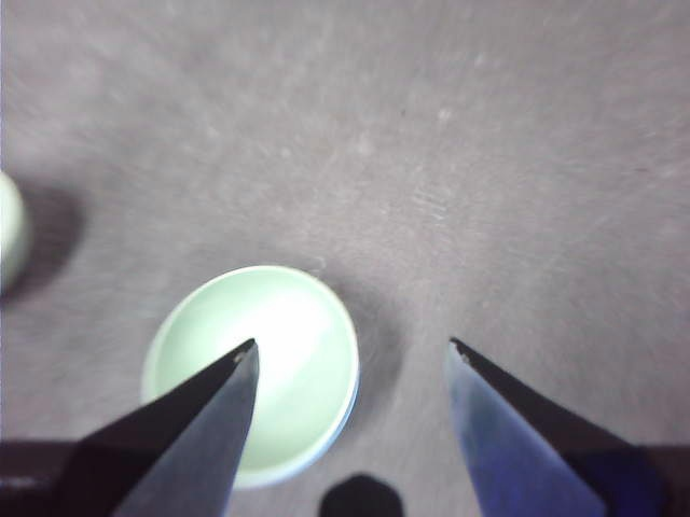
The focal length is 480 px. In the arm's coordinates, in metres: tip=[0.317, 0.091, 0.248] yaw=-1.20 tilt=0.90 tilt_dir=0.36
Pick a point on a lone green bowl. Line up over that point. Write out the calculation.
Lone green bowl: pixel (9, 231)
Where the gripper would land: (344, 464)
Gap right in the image ~ -0.259 m
Gap up in the image ~ 0.159 m
Image right, in the arm's axes = (cos(yaw), sin(yaw)) = (cos(-1.20), sin(-1.20)) = (0.362, -0.932)
Image up, in the arm's axes = (-sin(yaw), cos(yaw)) = (0.932, 0.362)
Move = gap right * image right + gap up * image up = -0.259 * (0.362, -0.932) + 0.159 * (0.932, 0.362) = (0.054, 0.299) m
New position = tip + move = (0.317, 0.091) + (0.054, 0.299) = (0.371, 0.390) m
Distance to move = sqrt(0.054**2 + 0.299**2) = 0.304 m
Lined up to begin with (within 0.02 m)? 0.304 >= 0.02, so no
